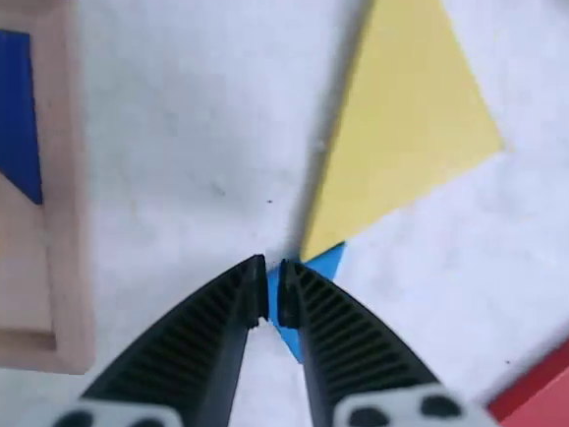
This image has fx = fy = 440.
depth from camera for the small blue triangle near (320,261)
Round it. Don't use digits.
Thirteen centimetres.
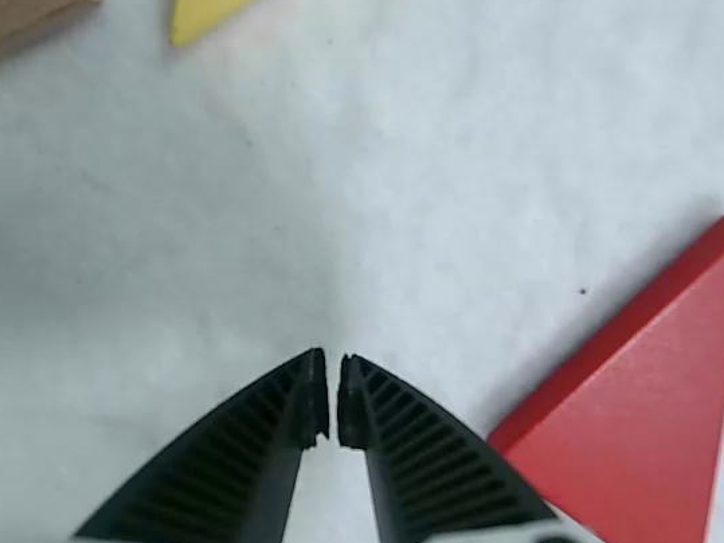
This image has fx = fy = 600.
depth from camera for the spot at (332,262)
Round it. Don't use digits.
Twelve centimetres.
